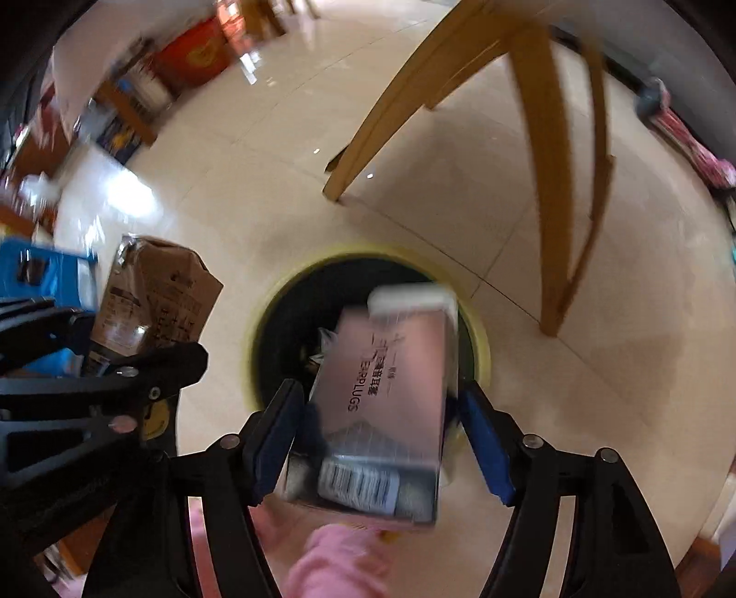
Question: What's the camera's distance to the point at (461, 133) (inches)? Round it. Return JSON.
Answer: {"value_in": 24}

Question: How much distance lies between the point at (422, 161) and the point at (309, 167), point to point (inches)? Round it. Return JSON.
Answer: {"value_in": 11}

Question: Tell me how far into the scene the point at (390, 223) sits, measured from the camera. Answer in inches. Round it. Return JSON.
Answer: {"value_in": 22}

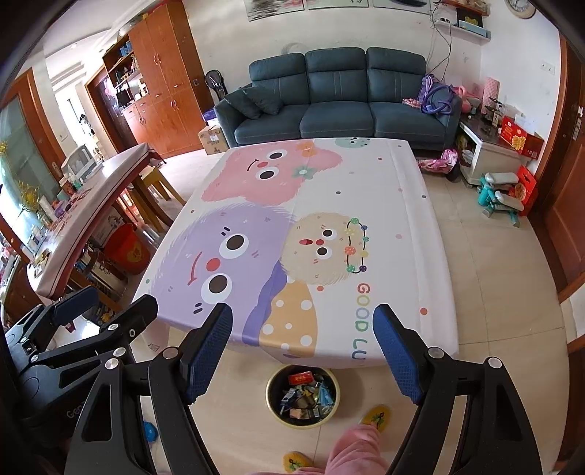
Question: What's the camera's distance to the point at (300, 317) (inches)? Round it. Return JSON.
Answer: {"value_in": 14}

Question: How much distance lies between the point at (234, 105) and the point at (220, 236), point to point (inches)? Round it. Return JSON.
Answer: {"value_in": 73}

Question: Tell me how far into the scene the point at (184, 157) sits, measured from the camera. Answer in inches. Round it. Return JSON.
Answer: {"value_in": 108}

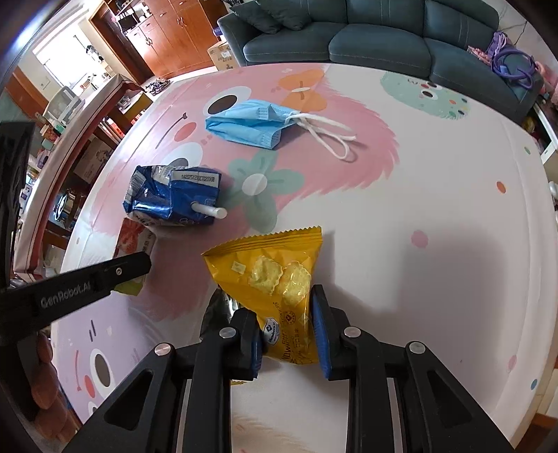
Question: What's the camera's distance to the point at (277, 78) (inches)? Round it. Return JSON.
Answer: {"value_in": 10}

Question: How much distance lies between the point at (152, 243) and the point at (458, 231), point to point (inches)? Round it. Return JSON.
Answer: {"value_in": 10}

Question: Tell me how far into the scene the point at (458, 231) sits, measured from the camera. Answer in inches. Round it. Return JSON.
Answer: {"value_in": 5}

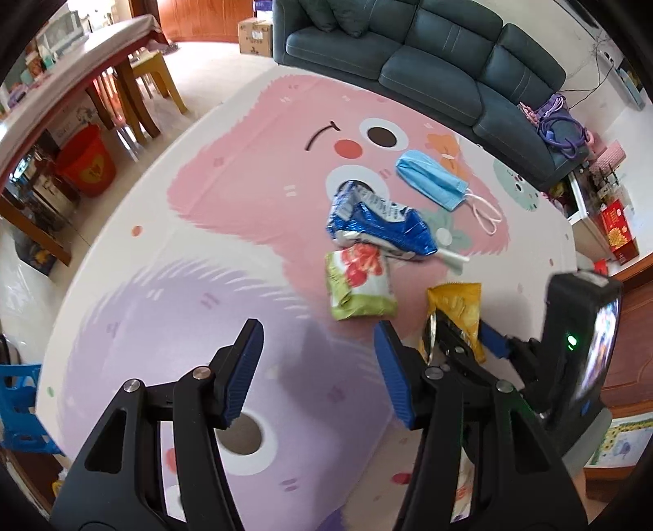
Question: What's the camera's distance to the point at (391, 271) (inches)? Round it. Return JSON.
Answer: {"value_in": 9}

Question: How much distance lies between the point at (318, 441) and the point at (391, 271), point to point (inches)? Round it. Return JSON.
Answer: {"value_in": 7}

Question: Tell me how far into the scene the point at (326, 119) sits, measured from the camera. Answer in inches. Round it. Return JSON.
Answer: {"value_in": 12}

